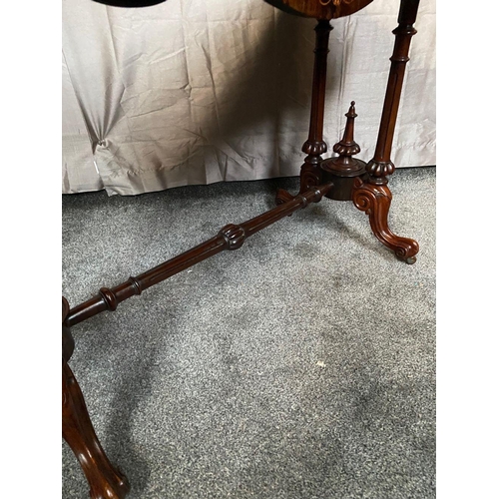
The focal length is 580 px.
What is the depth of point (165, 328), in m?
1.107
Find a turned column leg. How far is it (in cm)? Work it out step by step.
Position in the image: (315, 117)
Endpoints: (301, 193), (327, 21)
Apparent size = sqrt((327 - 301)**2 + (193 - 21)**2) = 174 px
Actual size ~ 41.0 cm
Distance from the camera = focal length * actual size / apparent size = 580 * 41.0 / 174 = 136.7 cm
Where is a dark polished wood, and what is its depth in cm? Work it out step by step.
Position in the image: (192, 256)
Endpoints: (64, 322), (331, 185)
Apparent size = sqrt((331 - 64)**2 + (322 - 185)**2) = 300 px
Actual size ~ 56.4 cm
Distance from the camera = focal length * actual size / apparent size = 580 * 56.4 / 300 = 109.0 cm
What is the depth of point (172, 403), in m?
0.975
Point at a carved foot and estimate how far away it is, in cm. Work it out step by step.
Position in the image: (380, 218)
Endpoints: (356, 179), (411, 262)
Apparent size = sqrt((411 - 356)**2 + (262 - 179)**2) = 100 px
Actual size ~ 21.8 cm
Distance from the camera = focal length * actual size / apparent size = 580 * 21.8 / 100 = 126.4 cm
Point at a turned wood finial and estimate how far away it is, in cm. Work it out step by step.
Position in the image: (345, 151)
Endpoints: (341, 176), (353, 101)
Apparent size = sqrt((353 - 341)**2 + (176 - 101)**2) = 76 px
Actual size ~ 17.7 cm
Distance from the camera = focal length * actual size / apparent size = 580 * 17.7 / 76 = 135.1 cm
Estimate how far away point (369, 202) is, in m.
1.264
